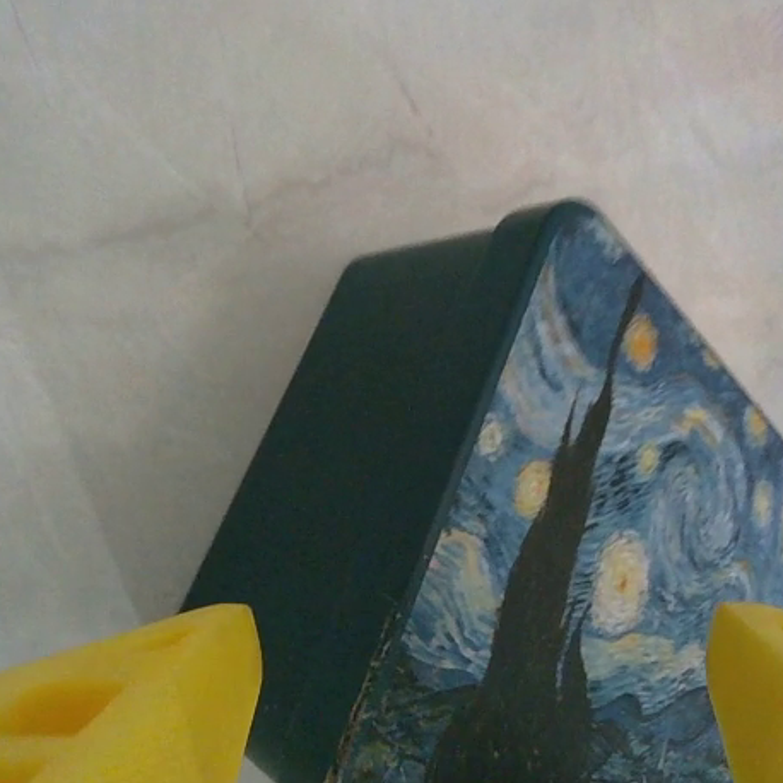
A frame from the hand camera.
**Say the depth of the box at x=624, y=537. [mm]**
155 mm

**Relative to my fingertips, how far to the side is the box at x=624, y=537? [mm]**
right by 33 mm

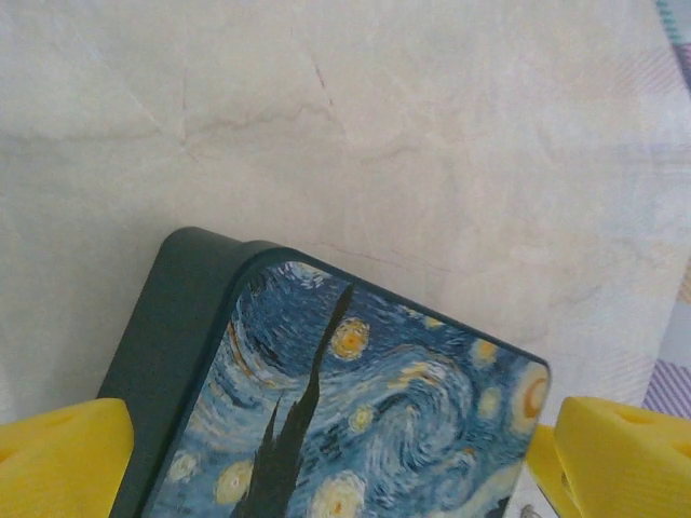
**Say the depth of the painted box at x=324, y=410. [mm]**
120 mm

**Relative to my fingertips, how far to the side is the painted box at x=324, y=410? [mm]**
left by 5 mm

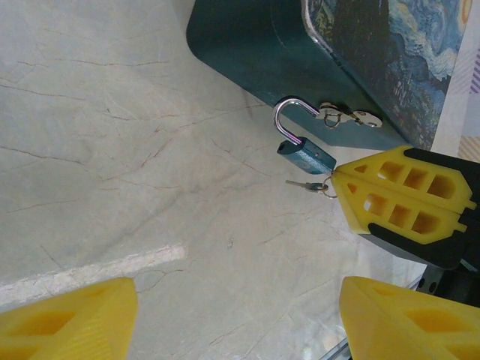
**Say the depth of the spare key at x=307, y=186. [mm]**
241 mm

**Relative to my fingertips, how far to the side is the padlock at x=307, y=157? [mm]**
right by 38 mm

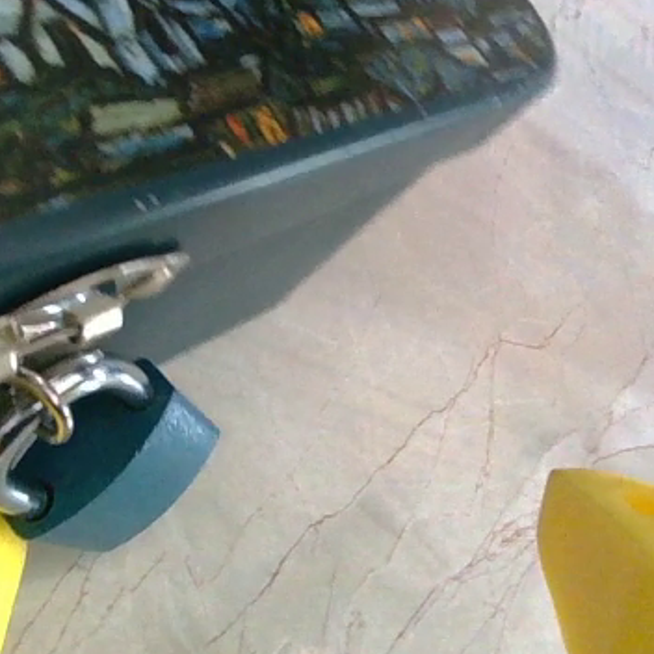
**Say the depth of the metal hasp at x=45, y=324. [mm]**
64 mm

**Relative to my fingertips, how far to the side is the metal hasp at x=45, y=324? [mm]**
left by 21 mm

